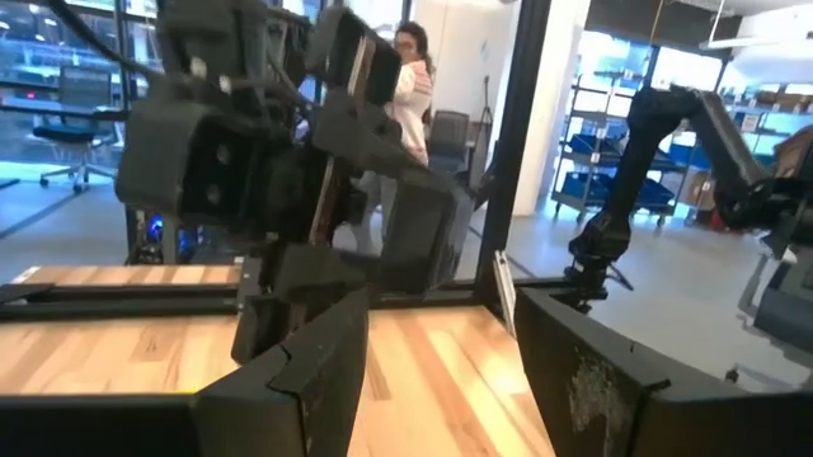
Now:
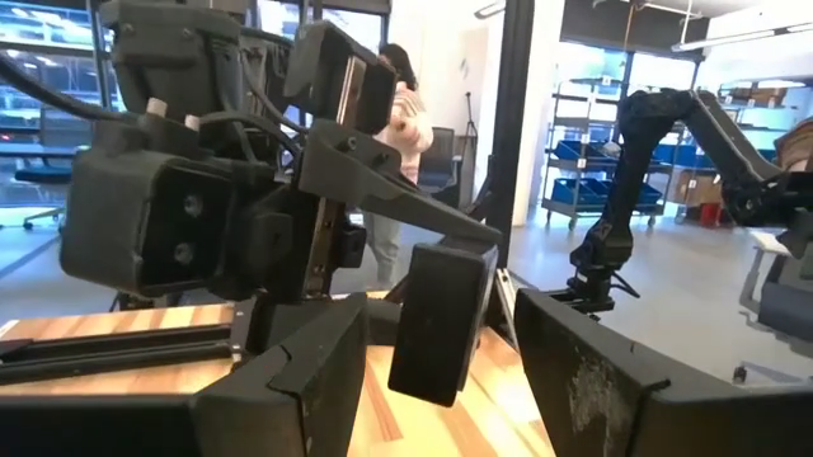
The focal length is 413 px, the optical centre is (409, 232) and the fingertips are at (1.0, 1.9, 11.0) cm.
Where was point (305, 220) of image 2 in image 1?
[315, 176]
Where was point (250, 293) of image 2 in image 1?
[265, 236]
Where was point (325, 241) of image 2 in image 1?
[331, 198]
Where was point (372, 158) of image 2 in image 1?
[376, 126]
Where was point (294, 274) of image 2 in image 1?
[303, 221]
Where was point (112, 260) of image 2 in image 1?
[158, 190]
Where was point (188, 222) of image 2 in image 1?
[218, 169]
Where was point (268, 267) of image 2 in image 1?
[282, 214]
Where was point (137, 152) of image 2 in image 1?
[183, 103]
